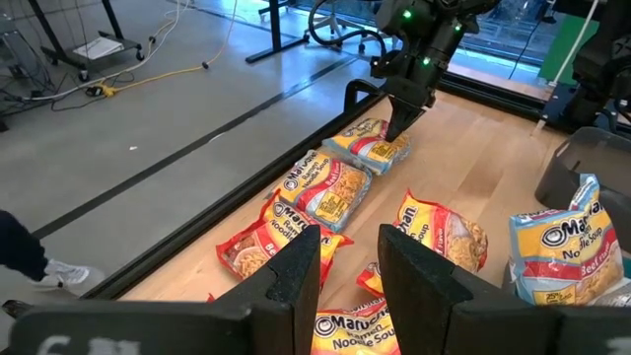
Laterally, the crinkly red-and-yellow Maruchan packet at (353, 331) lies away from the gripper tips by 2 centimeters right.
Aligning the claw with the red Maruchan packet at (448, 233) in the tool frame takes 14 centimeters right and 13 centimeters down.
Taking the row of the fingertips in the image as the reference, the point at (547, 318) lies below it.
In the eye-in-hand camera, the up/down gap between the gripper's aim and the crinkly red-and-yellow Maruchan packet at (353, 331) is 18 centimeters down.
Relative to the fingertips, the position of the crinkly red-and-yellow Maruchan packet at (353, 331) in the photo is lower.
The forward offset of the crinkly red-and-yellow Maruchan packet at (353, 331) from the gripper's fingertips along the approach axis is 14 centimeters.
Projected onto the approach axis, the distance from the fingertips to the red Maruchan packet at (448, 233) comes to 23 centimeters.
